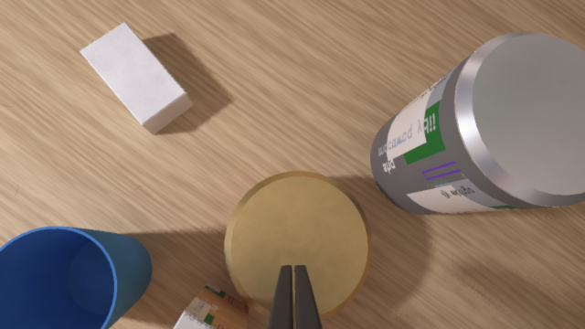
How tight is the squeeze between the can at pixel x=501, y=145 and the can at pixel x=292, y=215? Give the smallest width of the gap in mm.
25

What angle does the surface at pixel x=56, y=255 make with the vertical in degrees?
5

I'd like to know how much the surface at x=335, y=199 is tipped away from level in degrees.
0

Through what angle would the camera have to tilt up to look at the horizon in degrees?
78

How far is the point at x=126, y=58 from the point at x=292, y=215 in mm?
142

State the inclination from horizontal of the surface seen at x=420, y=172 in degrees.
90

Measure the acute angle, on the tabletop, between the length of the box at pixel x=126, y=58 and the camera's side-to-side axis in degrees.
49

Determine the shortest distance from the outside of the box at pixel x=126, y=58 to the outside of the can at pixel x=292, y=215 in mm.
73

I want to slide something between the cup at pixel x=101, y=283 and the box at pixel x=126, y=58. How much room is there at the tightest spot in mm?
64

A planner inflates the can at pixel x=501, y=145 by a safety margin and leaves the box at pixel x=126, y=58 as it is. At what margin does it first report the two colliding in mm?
127

